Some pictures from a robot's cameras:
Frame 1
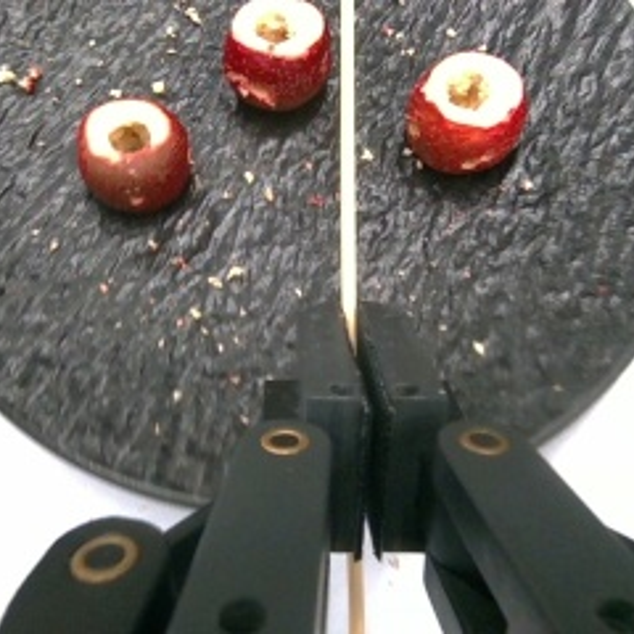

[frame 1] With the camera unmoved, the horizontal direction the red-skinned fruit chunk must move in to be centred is left.
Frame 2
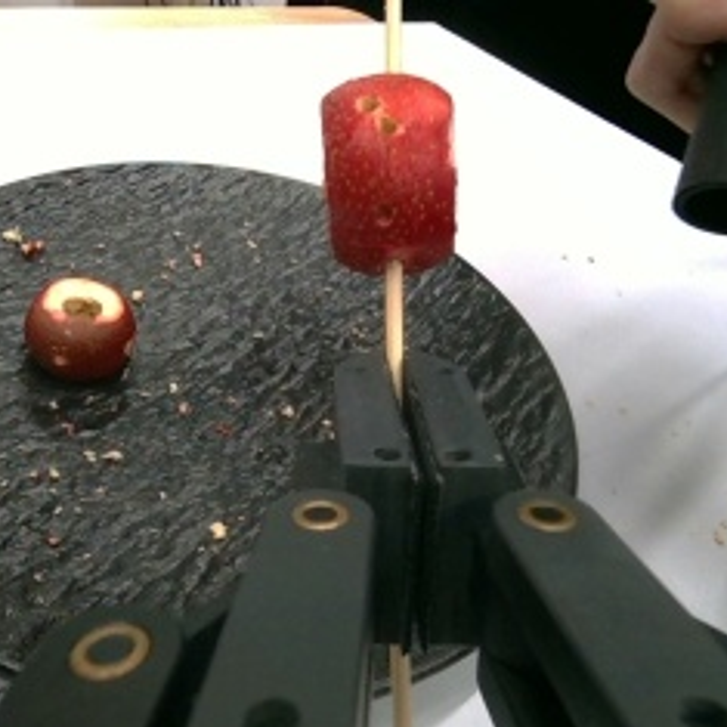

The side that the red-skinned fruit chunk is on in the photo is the left.
